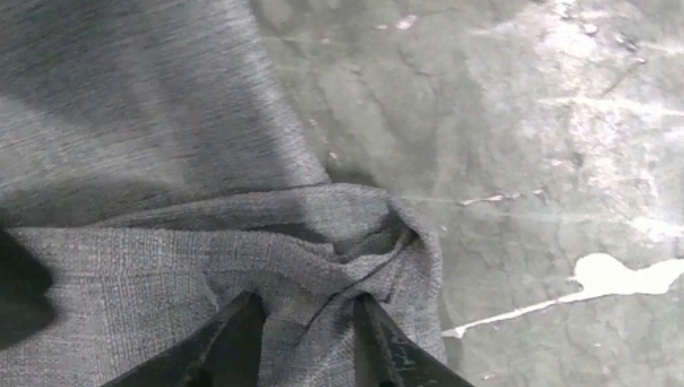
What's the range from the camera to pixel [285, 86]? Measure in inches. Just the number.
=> 5.4
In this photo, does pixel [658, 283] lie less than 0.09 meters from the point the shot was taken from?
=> No.
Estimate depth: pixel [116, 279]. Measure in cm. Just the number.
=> 14.5
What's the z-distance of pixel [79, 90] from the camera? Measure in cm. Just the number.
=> 13.2
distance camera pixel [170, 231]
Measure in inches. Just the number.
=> 5.5
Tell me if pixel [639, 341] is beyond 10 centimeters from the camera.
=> Yes.
